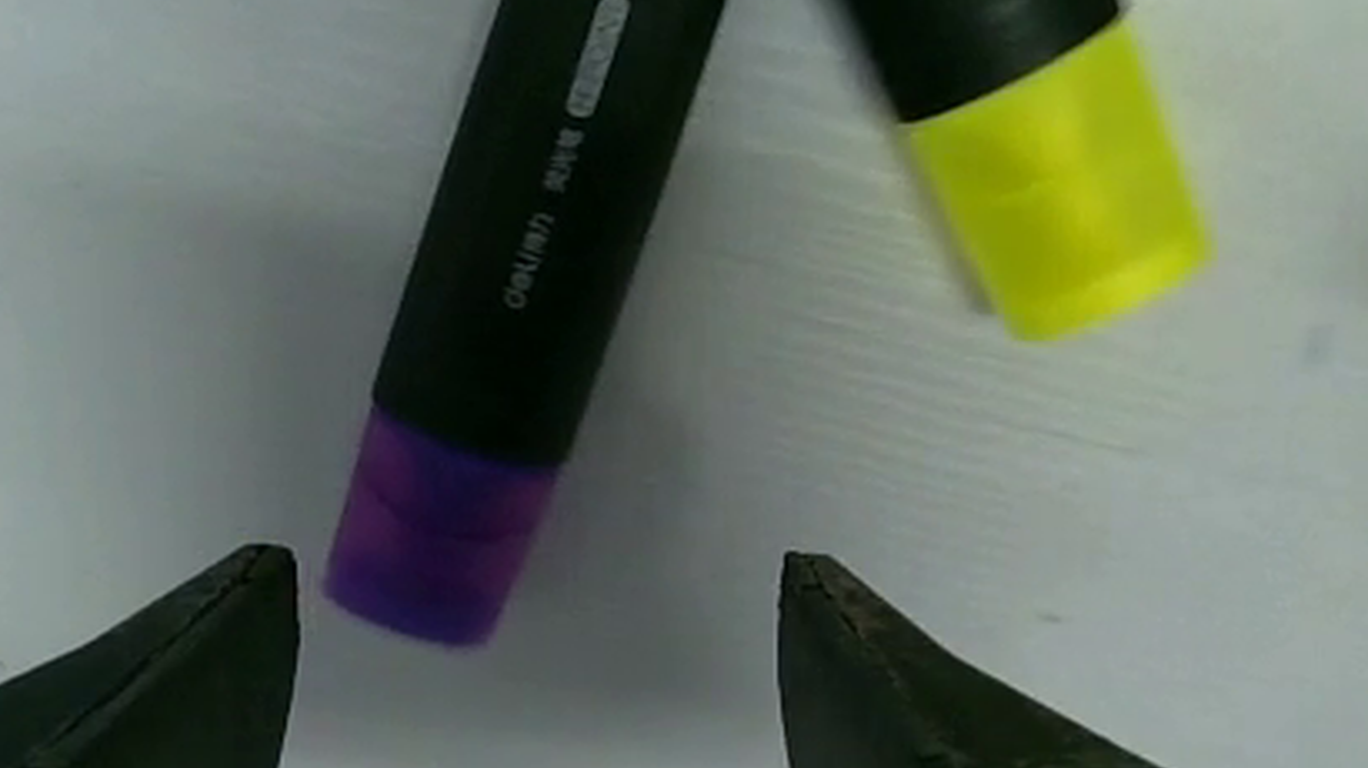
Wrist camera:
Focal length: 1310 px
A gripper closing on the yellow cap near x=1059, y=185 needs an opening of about 25 millimetres.
